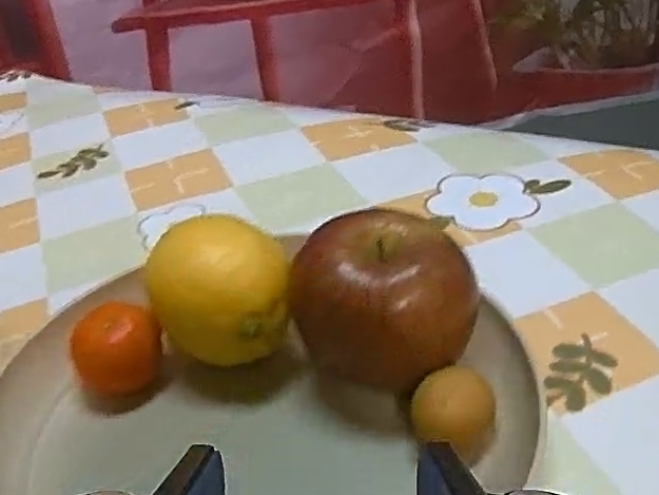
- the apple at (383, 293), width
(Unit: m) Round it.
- approximately 0.06 m
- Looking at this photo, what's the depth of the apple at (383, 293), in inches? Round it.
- approximately 10 in
